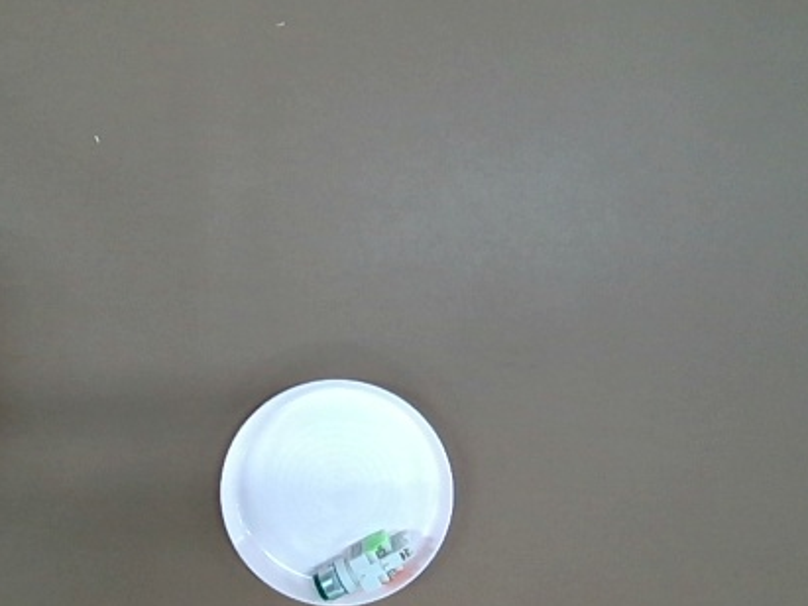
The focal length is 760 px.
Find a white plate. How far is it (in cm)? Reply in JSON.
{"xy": [333, 465], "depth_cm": 61.5}
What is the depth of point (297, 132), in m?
0.590
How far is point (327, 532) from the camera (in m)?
0.621
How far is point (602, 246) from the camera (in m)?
0.598
